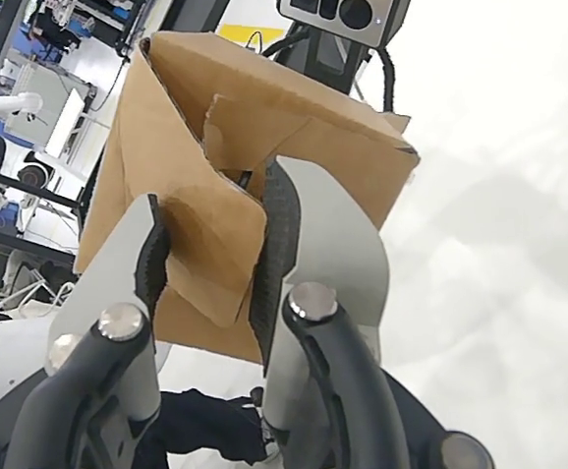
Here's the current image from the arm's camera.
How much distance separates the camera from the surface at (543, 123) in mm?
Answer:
Estimated at 471 mm.
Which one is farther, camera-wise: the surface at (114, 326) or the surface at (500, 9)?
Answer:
That would be the surface at (500, 9).
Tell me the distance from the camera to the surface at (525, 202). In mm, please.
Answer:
464 mm.
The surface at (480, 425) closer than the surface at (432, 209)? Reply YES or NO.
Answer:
YES
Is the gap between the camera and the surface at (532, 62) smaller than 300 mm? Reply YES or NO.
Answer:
NO
